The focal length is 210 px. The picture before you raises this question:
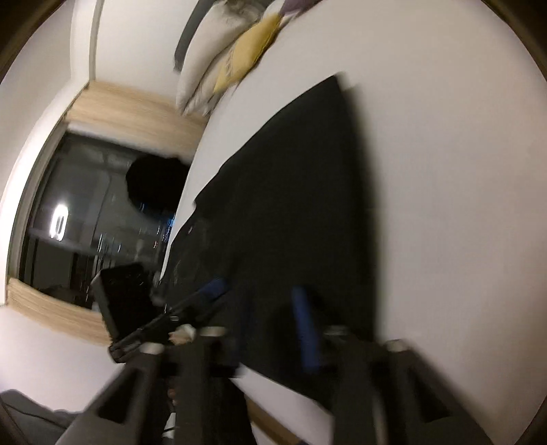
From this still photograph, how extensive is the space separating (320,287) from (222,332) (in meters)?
0.06

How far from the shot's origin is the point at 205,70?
1175 mm

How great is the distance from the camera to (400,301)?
78 millimetres

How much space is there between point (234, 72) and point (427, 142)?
0.93 m

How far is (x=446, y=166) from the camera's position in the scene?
70 mm

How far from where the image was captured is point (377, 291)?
0.289 feet

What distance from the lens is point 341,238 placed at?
0.11m

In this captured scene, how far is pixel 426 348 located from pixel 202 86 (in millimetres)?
1900

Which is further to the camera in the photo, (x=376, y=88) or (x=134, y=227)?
(x=134, y=227)

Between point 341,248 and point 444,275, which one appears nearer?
point 444,275

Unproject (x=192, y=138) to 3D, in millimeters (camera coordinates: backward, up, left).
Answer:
(-2516, 1353, 1164)

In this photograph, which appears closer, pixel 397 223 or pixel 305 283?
pixel 397 223

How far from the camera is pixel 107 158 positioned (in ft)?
6.65

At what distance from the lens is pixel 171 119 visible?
7.538 feet

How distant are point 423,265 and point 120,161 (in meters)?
3.17

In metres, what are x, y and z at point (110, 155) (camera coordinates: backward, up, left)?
(-2.052, 1.111, 2.255)

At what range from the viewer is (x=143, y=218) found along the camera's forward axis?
2341mm
